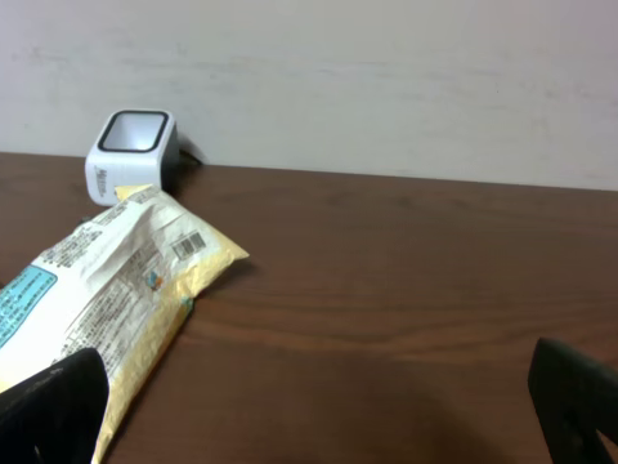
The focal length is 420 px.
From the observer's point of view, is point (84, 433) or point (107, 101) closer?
point (84, 433)

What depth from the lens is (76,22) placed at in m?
0.536

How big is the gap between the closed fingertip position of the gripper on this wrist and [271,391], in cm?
20.8

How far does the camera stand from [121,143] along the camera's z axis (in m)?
0.495

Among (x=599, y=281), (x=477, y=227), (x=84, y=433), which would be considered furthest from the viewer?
(x=477, y=227)

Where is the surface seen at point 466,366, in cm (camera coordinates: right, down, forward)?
(11.7, 10.0, 31.0)

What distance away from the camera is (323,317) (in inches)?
13.80

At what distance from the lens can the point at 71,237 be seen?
0.293 metres

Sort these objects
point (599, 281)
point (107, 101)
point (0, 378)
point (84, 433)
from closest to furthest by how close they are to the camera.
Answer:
point (84, 433), point (0, 378), point (599, 281), point (107, 101)

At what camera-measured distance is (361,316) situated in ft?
1.159

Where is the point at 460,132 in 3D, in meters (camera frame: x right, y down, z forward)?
(0.206, -0.136, 0.567)

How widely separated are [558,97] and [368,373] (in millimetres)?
454

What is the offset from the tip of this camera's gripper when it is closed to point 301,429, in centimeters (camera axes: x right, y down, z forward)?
(-0.4, 9.0, 16.8)

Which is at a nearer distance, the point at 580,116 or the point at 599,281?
the point at 599,281

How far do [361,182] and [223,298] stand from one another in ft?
0.953

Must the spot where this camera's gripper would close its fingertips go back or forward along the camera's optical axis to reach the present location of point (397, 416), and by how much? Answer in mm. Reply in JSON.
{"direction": "forward", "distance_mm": 177}

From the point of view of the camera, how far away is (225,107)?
57.7 cm

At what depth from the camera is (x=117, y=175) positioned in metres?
0.478

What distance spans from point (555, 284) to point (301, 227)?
0.262 m

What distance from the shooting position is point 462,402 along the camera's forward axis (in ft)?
0.930

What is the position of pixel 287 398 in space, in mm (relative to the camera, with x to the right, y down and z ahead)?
(-14, 113, 283)

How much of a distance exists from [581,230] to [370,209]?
0.818 ft

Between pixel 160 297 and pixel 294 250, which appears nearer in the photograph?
pixel 160 297

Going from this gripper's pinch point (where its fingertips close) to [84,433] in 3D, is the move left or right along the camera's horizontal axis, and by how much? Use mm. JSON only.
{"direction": "left", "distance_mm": 45}

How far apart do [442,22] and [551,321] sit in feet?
1.194

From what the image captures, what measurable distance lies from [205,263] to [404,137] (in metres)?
0.354

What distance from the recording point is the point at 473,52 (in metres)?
0.515
